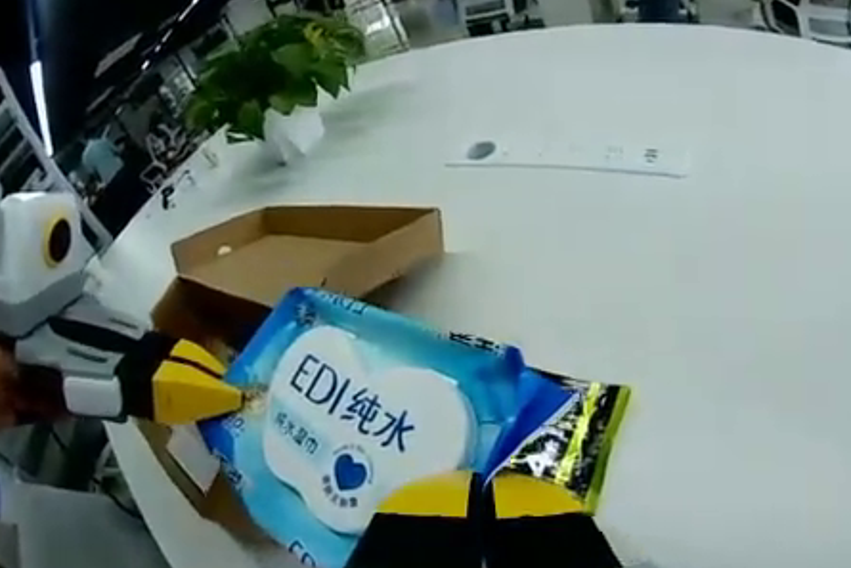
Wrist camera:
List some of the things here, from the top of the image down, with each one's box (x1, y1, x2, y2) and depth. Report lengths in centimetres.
- green potted plant: [185, 13, 365, 161], 56.9 cm
- white power strip: [446, 140, 690, 178], 48.7 cm
- open cardboard box: [138, 207, 444, 539], 36.9 cm

